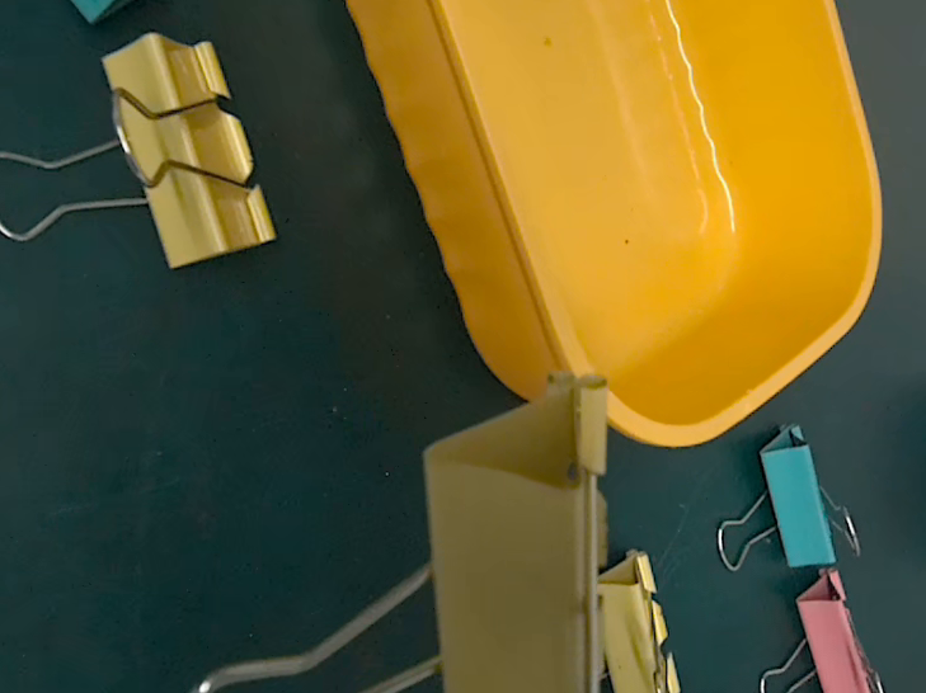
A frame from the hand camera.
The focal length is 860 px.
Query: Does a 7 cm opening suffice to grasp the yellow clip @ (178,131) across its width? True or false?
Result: True.
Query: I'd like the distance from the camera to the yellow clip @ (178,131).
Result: 213 mm.
